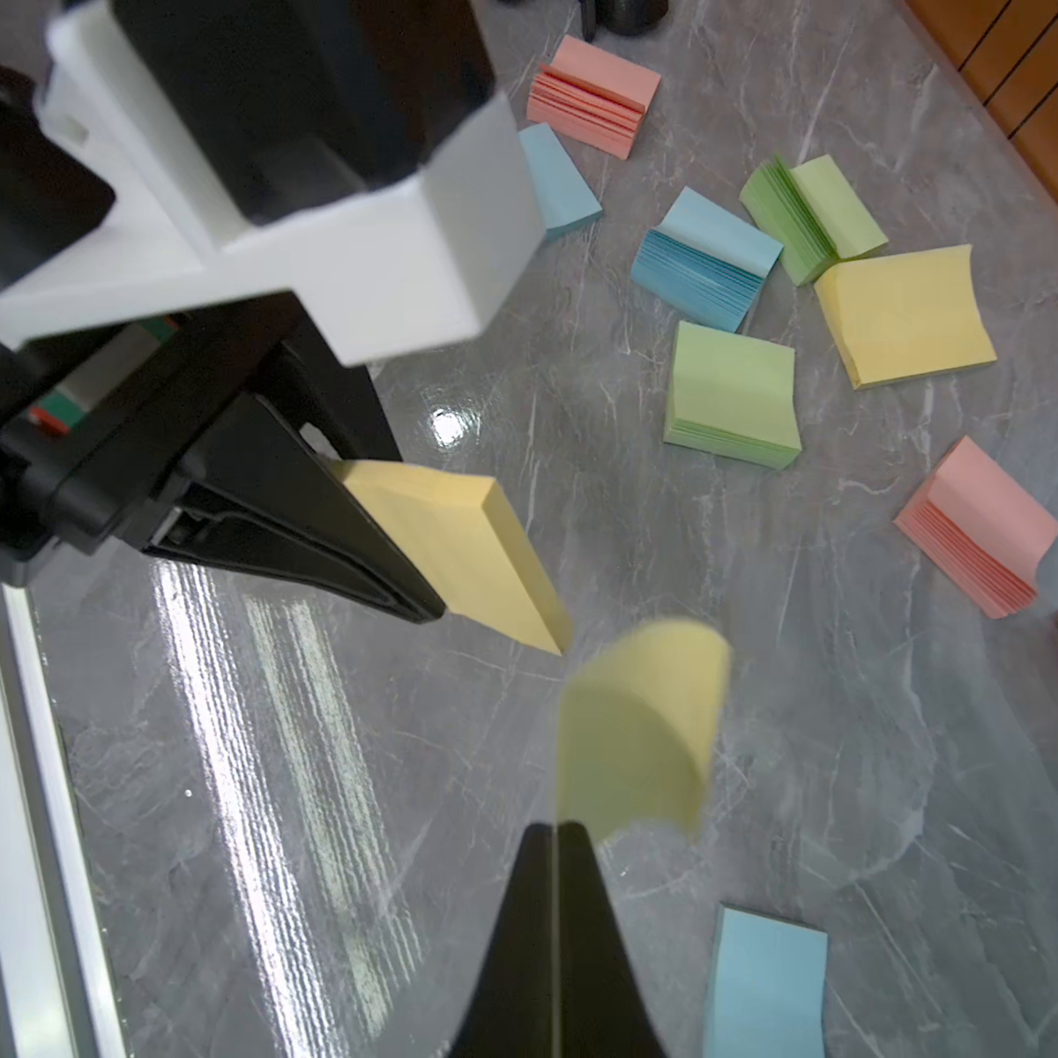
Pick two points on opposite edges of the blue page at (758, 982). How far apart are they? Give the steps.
Physical span ~ 5.4 cm
Opposite edges: (711, 982), (823, 984)
Span in pixels = sqrt((823 - 711)**2 + (984 - 982)**2) = 112 px
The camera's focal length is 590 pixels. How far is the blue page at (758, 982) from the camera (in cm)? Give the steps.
Depth = focal length * physical span / span in pixels = 590 * 5.4 / 112 = 28.4 cm
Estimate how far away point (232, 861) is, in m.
0.275
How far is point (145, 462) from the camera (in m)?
0.108
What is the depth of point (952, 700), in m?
0.334
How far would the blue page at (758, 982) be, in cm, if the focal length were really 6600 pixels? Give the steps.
Depth = focal length * physical span / span in pixels = 6600 * 5.4 / 112 = 318.2 cm
